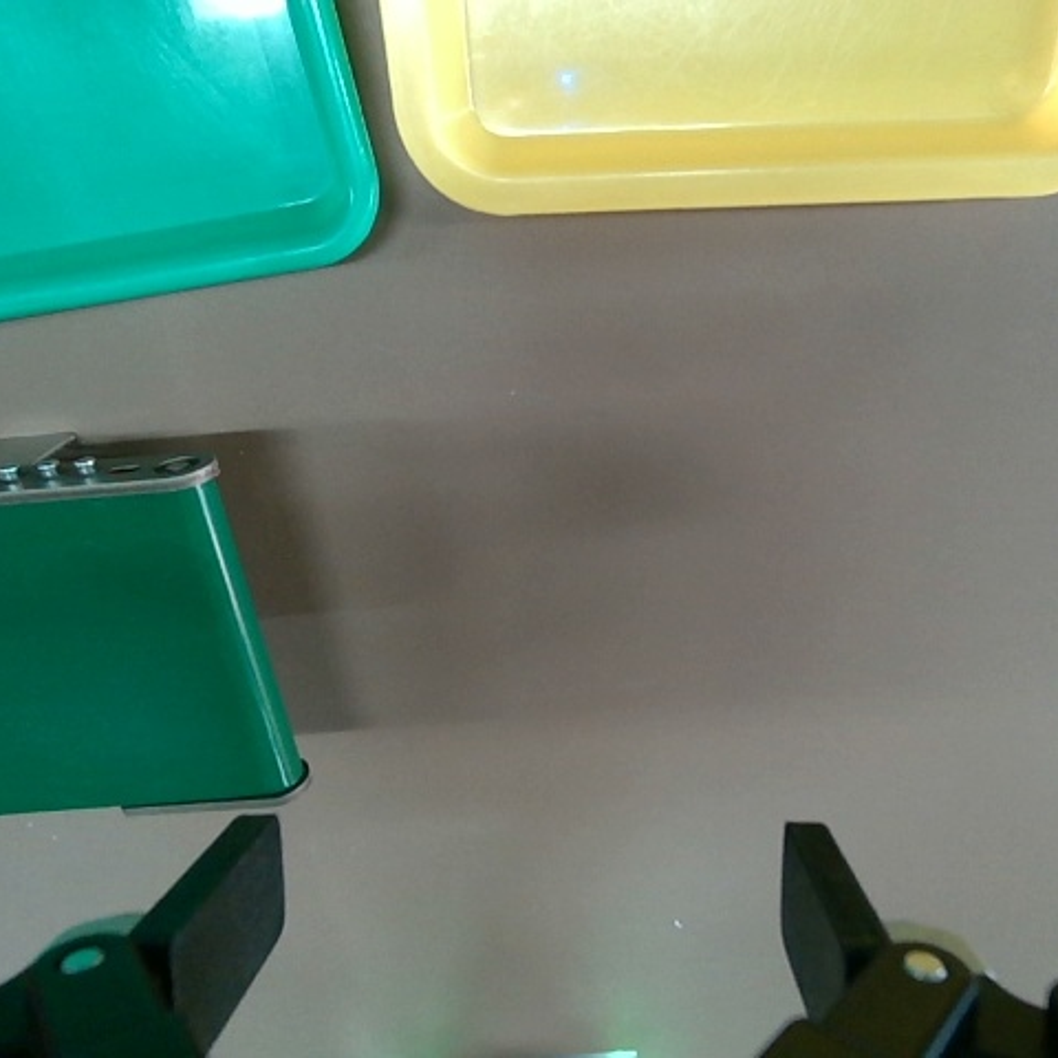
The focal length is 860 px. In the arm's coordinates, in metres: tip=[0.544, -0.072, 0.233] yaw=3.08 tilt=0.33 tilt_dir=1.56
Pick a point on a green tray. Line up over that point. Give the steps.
Green tray: pixel (93, 153)
Spot straight below the gripper: (555, 437)
Error right in the picture: about -0.171 m
Error up in the picture: about 0.118 m
Picture right, in the arm's axes = (cos(yaw), sin(yaw)) = (cos(3.08), sin(3.08)) = (-0.998, 0.062)
Picture up, in the arm's axes = (-sin(yaw), cos(yaw)) = (-0.062, -0.998)
Move = error right * picture right + error up * picture up = -0.171 * (-0.998, 0.062) + 0.118 * (-0.062, -0.998) = (0.163, -0.128) m
Target = tip + move = (0.544, -0.072) + (0.163, -0.128) = (0.707, -0.200) m
Length of the move = sqrt(0.163^2 + (-0.128)^2) = 0.207 m
Lined up before moving (within 0.02 m)? 0.207 >= 0.02, so no
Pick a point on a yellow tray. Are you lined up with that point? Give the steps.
Yellow tray: pixel (534, 104)
Spot straight below the gripper: (555, 437)
Error right in the picture: about -0.004 m
Error up in the picture: about 0.132 m
Picture right, in the arm's axes = (cos(yaw), sin(yaw)) = (cos(3.08), sin(3.08)) = (-0.998, 0.062)
Picture up, in the arm's axes = (-sin(yaw), cos(yaw)) = (-0.062, -0.998)
Move = error right * picture right + error up * picture up = -0.004 * (-0.998, 0.062) + 0.132 * (-0.062, -0.998) = (-0.004, -0.132) m
Target = tip + move = (0.544, -0.072) + (-0.004, -0.132) = (0.540, -0.204) m
Length of the move = sqrt((-0.004)^2 + (-0.132)^2) = 0.132 m
Lined up (within 0.02 m)? 0.132 >= 0.02, so no
